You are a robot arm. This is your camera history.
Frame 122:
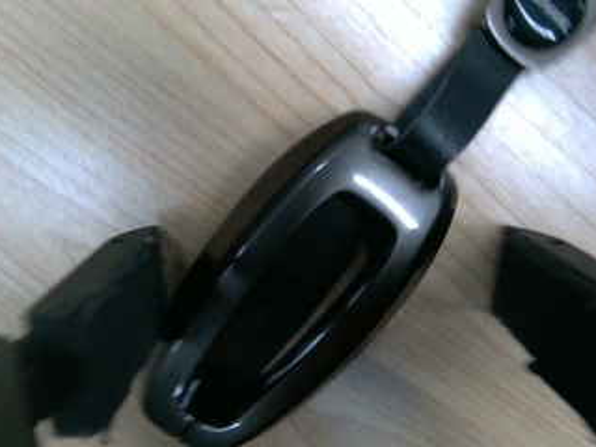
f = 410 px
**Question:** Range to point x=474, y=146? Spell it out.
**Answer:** Nine centimetres.

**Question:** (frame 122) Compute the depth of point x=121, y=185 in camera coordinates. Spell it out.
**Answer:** Ten centimetres.

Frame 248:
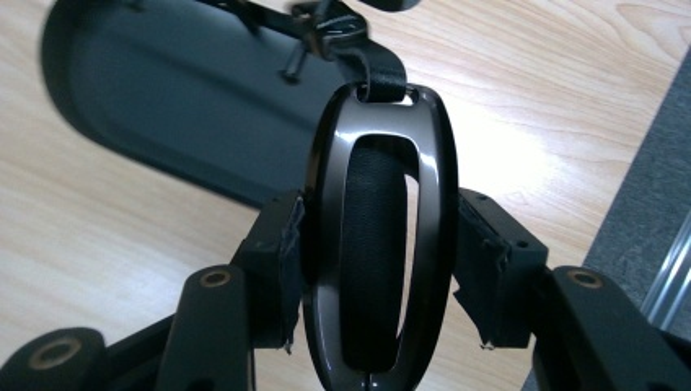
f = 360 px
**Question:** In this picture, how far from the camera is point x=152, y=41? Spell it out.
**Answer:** Thirty-one centimetres.

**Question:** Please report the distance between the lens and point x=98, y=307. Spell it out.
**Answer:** Thirty-three centimetres.

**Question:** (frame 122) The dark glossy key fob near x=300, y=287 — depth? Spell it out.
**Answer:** Eight centimetres.

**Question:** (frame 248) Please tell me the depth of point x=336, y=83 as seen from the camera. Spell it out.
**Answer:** Thirty-one centimetres.

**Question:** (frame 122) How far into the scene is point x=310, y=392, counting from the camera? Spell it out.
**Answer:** Eight centimetres.

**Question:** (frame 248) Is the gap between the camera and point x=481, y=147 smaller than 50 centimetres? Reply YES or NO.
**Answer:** YES.

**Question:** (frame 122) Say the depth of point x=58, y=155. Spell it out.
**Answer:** Nine centimetres.

